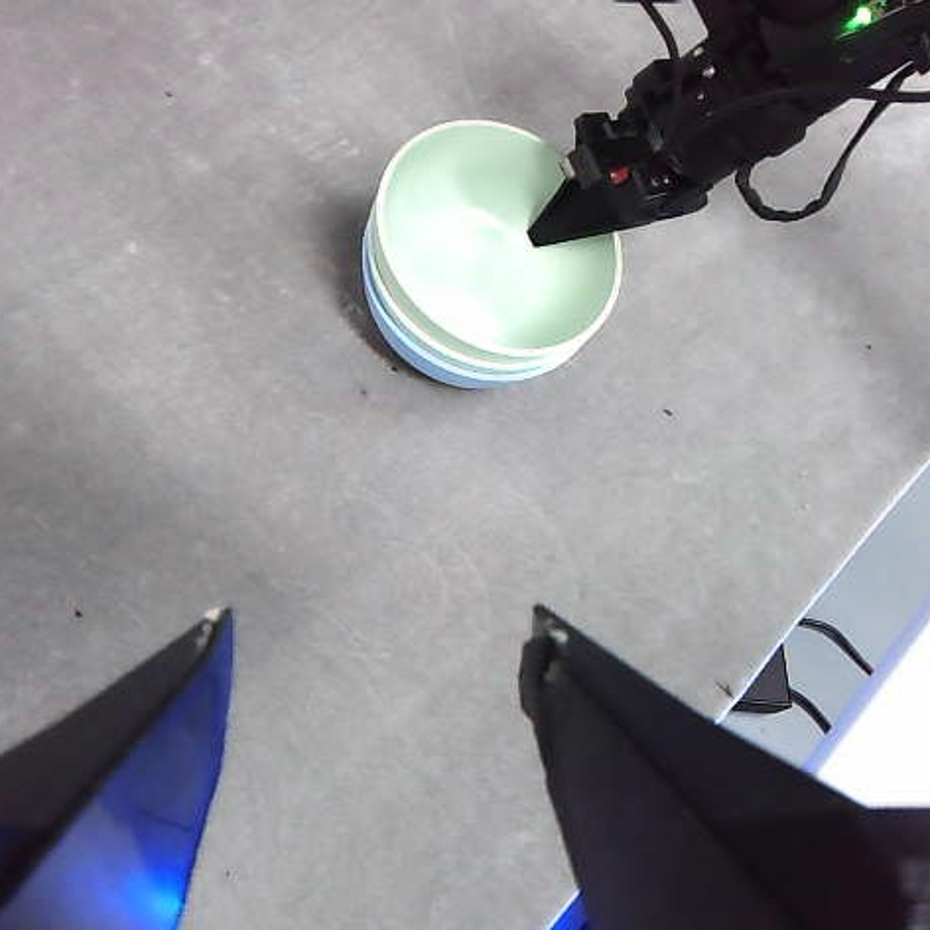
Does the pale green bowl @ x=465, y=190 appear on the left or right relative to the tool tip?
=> right
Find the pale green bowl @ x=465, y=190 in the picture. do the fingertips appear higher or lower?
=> Lower
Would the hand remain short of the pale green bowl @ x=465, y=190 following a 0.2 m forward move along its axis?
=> Yes
